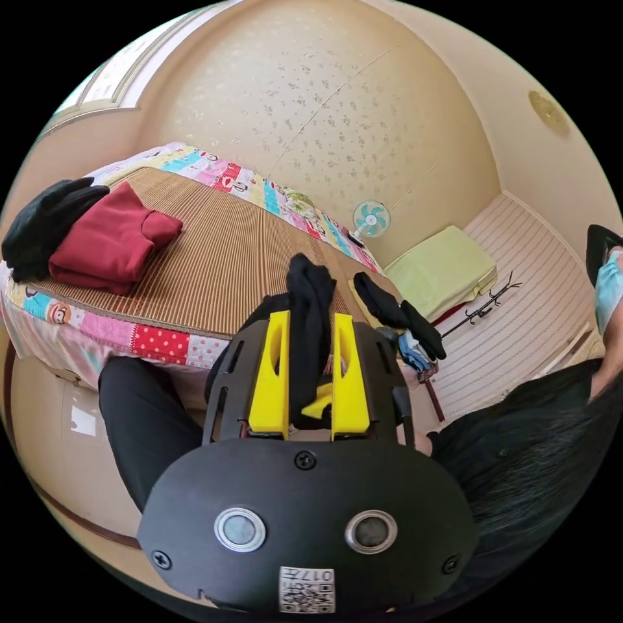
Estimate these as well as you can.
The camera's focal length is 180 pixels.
Q1. Estimate, in the real 3D scene, the distance from the surface at x=300, y=171 to the surface at x=375, y=217. (Unit: feet) Number only.
A1. 2.8

Q2. Verify: the surface at x=300, y=171 has smaller depth from the camera than the surface at x=453, y=321.
A2. Yes

Q3. Is the surface at x=470, y=282 out past 10ft from the camera?
A3. No

Q4. What depth does the camera see the surface at x=319, y=180 at? (Unit: feet) Number only.
A4. 4.7

Q5. Please tell me whether the surface at x=426, y=289 or the surface at x=375, y=217 is farther from the camera.
A5. surface at x=426, y=289

